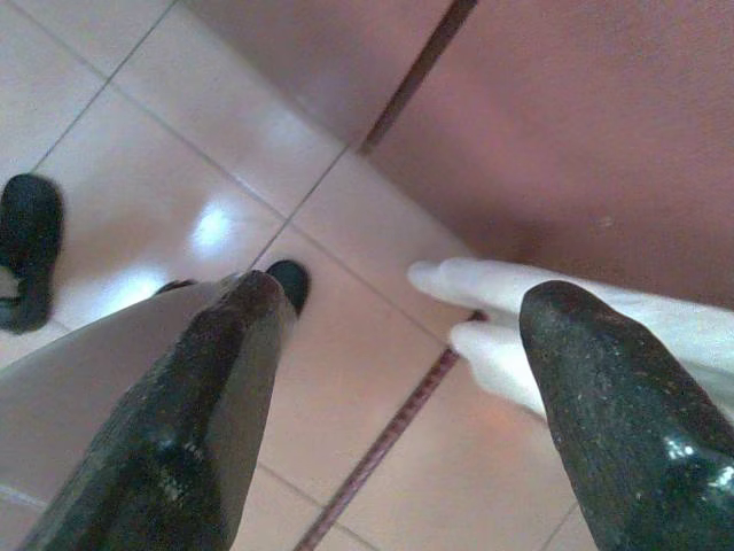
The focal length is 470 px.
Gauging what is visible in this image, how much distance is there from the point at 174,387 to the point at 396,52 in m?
0.33

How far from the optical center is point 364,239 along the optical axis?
66.7cm

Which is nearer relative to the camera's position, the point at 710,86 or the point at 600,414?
the point at 600,414

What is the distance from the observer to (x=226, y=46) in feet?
2.06

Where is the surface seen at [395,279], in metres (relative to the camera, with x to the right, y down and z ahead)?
(0.040, 0.016, 0.677)

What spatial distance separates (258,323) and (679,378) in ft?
0.21

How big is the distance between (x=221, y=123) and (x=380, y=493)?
1.915 feet

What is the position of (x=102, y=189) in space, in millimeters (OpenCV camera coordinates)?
(-355, -105, 619)

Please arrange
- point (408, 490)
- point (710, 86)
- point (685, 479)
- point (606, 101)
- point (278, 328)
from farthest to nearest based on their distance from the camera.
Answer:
point (408, 490), point (606, 101), point (710, 86), point (278, 328), point (685, 479)

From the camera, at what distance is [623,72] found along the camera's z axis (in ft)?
0.73

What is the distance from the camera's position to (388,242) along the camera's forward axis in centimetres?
67.1

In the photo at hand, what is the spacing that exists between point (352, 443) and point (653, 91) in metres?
0.60

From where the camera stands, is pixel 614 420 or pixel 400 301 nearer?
pixel 614 420

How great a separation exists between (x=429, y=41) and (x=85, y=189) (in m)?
0.52

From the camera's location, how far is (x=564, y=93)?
26.2cm

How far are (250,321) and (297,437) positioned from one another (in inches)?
25.56

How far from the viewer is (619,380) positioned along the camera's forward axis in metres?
0.07

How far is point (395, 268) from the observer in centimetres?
67.6

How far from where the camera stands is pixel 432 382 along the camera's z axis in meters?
0.70

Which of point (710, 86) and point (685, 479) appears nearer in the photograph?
point (685, 479)

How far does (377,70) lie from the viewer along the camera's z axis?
389mm

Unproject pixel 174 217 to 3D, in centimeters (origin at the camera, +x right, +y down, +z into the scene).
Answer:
(-26.3, -6.9, 63.2)

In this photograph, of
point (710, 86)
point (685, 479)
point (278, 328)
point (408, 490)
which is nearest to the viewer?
point (685, 479)
